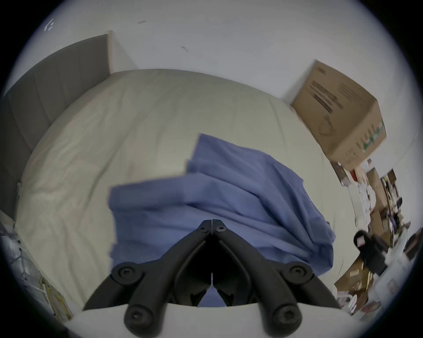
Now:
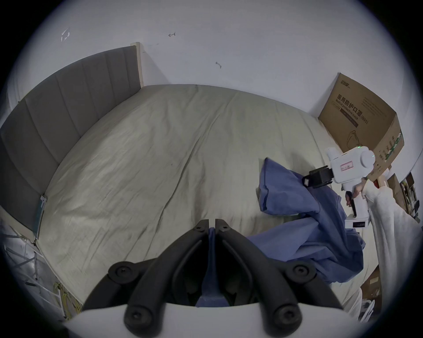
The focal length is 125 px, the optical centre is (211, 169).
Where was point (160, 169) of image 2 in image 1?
[103, 144]
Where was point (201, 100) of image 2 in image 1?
[160, 82]
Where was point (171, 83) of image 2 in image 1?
[139, 68]
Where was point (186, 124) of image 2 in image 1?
[136, 104]
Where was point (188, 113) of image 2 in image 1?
[142, 95]
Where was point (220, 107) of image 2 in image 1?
[175, 88]
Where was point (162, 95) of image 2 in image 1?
[125, 80]
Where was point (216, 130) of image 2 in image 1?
[162, 108]
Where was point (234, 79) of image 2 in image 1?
[200, 63]
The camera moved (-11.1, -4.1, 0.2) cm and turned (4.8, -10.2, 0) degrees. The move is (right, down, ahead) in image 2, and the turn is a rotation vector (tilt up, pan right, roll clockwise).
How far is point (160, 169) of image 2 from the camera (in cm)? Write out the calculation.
In image 1: (103, 144)
Lens distortion: too large to triangulate
Depth by eye ≈ 28.9 cm
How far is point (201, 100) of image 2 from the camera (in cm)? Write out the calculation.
In image 1: (160, 82)
Lens distortion: too large to triangulate
Depth by eye ≈ 56.3 cm
